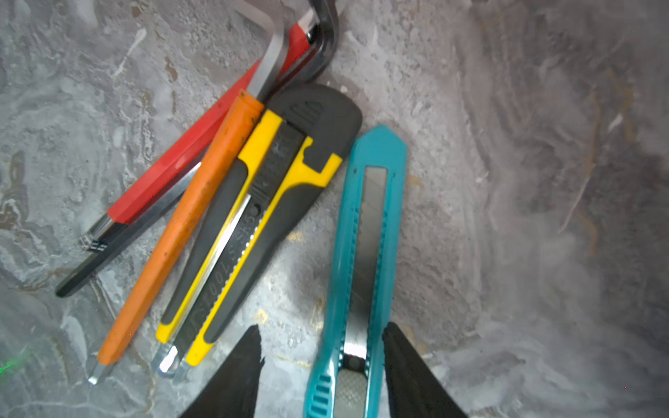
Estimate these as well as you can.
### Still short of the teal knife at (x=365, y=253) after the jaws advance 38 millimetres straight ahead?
no

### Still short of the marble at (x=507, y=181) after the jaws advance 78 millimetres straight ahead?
no

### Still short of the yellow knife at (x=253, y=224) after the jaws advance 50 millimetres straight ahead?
no

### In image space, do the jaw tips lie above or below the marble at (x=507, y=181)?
The jaw tips appear below the marble at (x=507, y=181) in the picture.

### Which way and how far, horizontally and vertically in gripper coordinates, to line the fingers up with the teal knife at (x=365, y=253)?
Go 21 millimetres to the right and 25 millimetres up.

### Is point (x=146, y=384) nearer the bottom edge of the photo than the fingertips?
Yes.

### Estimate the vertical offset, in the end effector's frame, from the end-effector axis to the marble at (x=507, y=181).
The TCP, moving up or down in gripper coordinates to center on the marble at (x=507, y=181), needs to go 50 millimetres up.

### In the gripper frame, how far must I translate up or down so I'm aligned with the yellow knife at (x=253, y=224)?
Move 34 millimetres up.

